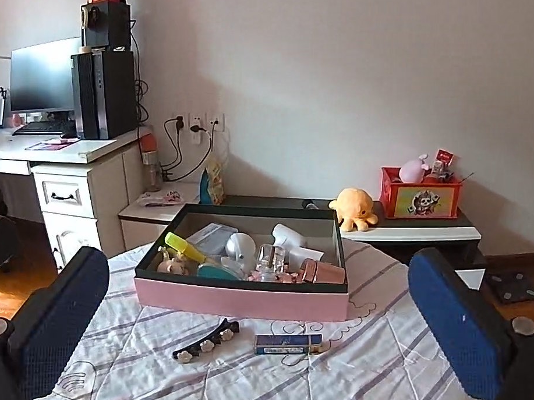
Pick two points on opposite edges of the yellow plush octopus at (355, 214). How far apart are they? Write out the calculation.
Actual size ≈ 18.1 cm
Edges: (343, 189), (364, 230)
Apparent size = sqrt((364 - 343)^2 + (230 - 189)^2) = 46 px
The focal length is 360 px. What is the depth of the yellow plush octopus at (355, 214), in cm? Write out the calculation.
Depth = focal length * actual size / apparent size = 360 * 18.1 / 46 = 141.7 cm
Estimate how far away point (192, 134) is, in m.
1.670
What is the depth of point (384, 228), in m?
1.328
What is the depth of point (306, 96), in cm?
156.8
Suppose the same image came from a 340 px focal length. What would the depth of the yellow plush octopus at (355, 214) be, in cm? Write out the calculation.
Depth = focal length * actual size / apparent size = 340 * 18.1 / 46 = 133.8 cm
